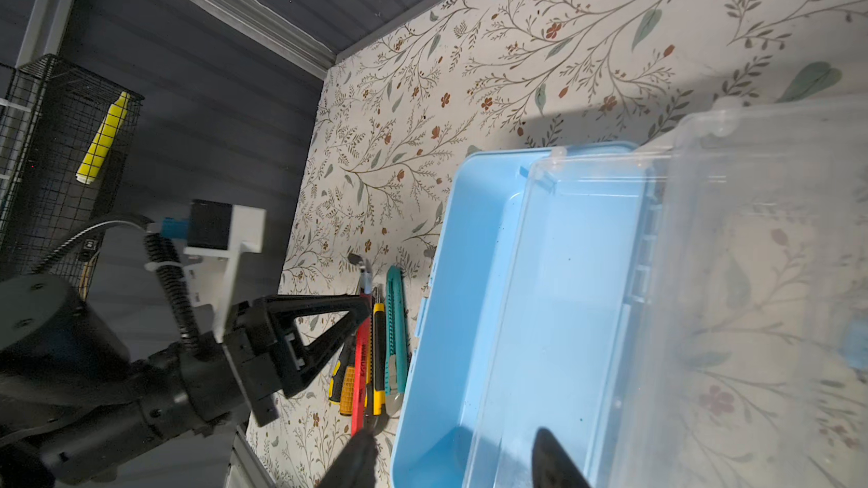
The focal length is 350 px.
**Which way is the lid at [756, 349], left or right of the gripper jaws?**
right

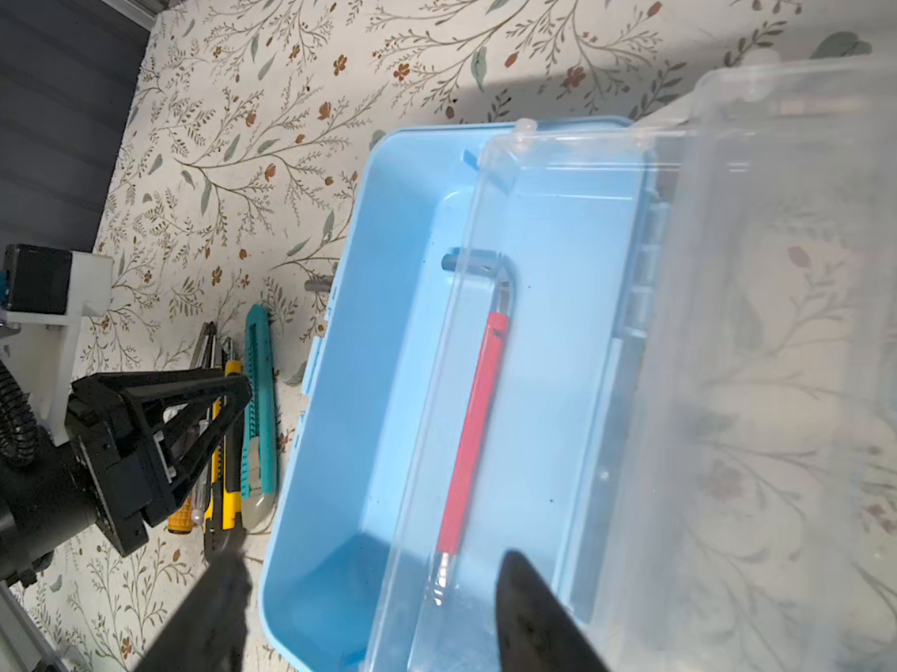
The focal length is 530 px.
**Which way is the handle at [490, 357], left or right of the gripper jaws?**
right

